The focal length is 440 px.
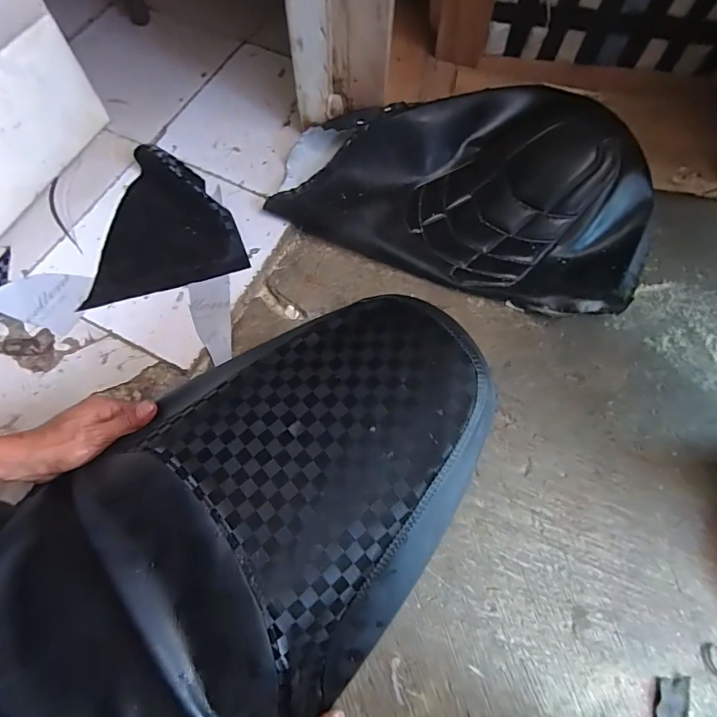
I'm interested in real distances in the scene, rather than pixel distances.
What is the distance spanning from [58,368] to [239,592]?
0.42 metres

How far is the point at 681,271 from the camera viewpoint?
63.8 cm

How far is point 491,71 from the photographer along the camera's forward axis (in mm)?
777

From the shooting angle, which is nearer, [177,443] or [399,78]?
[177,443]

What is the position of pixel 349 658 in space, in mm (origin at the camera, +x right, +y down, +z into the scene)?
(-8, 259, 383)

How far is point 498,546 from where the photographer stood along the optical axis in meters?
0.50

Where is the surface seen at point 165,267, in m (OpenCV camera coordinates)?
(-0.279, -0.131, 0.643)

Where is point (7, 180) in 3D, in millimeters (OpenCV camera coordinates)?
(-494, -251, 625)

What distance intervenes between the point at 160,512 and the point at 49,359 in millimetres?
352

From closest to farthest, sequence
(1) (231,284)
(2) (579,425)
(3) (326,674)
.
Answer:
(3) (326,674) < (2) (579,425) < (1) (231,284)

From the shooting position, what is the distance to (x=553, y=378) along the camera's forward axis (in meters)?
0.58

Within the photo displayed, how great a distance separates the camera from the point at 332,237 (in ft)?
2.19

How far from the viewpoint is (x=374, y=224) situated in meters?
0.66

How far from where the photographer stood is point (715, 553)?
1.620 feet

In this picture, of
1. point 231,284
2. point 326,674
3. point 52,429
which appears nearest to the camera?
point 326,674

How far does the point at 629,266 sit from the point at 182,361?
2.072 ft

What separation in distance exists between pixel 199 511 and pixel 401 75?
2.402ft

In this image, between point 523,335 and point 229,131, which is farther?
point 229,131

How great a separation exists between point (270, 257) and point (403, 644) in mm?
521

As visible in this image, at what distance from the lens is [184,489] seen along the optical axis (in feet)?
1.22

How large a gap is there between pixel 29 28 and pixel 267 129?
325 millimetres

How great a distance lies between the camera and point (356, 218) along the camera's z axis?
65.9 centimetres
